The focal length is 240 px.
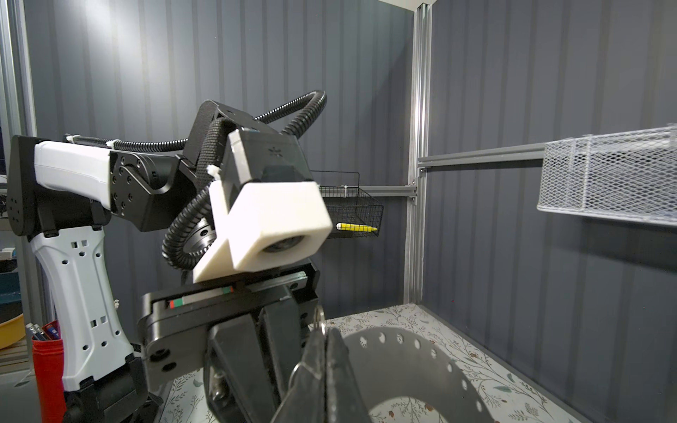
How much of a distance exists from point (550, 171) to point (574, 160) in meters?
0.034

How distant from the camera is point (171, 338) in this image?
0.107 meters

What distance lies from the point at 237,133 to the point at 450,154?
2.512ft

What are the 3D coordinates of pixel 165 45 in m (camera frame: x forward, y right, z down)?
(0.582, -0.392, -0.369)

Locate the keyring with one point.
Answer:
(320, 322)

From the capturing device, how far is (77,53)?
1.738ft

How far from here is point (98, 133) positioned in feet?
1.811

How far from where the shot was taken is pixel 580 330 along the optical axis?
1.475 feet

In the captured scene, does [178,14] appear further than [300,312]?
Yes

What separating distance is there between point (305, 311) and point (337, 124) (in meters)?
0.654

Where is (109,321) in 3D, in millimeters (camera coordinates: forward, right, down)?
(341, -311, 156)

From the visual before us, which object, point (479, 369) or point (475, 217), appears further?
point (475, 217)

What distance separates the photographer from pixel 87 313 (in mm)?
324

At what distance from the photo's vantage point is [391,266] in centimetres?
84.9

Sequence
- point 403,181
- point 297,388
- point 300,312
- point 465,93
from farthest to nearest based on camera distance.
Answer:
point 403,181 > point 465,93 > point 300,312 > point 297,388

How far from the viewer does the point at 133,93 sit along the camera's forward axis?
568 mm

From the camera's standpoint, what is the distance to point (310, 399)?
0.199ft

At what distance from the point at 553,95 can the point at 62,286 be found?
34.72 inches
